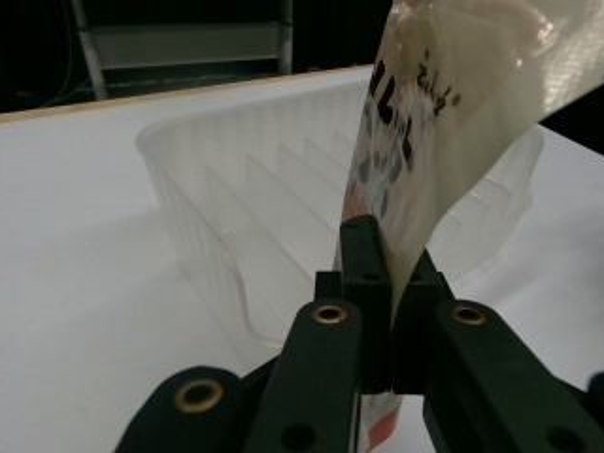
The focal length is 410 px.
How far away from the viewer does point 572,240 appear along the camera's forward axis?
32.2cm

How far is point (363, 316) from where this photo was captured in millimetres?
80

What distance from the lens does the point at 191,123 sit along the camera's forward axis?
251 mm

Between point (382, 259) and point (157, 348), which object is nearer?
point (382, 259)

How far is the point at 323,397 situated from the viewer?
0.177ft

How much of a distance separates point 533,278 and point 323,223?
6.59 inches

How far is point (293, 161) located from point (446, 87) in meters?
0.228

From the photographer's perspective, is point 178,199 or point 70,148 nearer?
point 178,199

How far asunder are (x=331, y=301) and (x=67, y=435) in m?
0.184

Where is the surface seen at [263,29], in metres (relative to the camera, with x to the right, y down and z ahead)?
(-0.163, -0.845, 1.768)

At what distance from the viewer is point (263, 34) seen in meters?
1.784

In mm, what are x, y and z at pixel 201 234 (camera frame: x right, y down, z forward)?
(-44, 4, 184)

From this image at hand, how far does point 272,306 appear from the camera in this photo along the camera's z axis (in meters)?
0.249

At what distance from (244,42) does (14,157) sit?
5.213ft

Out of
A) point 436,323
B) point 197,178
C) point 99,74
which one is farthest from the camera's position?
point 99,74

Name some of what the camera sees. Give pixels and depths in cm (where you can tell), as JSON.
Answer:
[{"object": "clear ribbed plastic tray", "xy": [246, 206]}, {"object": "flat pale pouch", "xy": [448, 121], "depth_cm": 6.5}]

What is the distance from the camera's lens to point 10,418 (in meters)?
0.201

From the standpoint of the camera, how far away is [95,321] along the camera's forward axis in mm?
243
